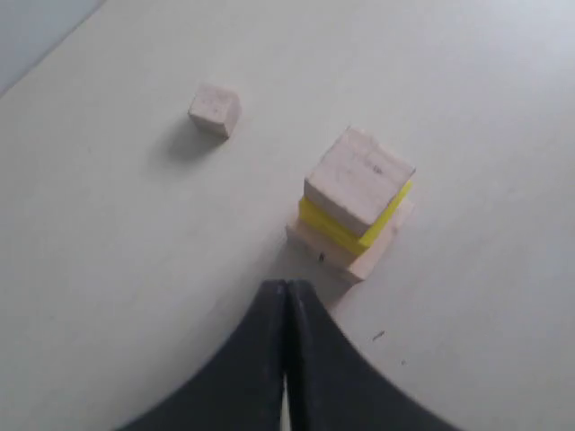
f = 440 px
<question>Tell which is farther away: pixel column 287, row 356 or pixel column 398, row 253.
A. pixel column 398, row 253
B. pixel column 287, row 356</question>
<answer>A</answer>
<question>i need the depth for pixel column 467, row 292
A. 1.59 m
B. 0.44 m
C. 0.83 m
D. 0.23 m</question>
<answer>B</answer>
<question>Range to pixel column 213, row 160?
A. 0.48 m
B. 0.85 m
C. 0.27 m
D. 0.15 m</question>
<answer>A</answer>
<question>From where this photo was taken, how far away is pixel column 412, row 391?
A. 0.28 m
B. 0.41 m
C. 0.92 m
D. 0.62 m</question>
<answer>B</answer>
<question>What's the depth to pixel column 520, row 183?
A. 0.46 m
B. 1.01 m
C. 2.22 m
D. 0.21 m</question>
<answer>A</answer>
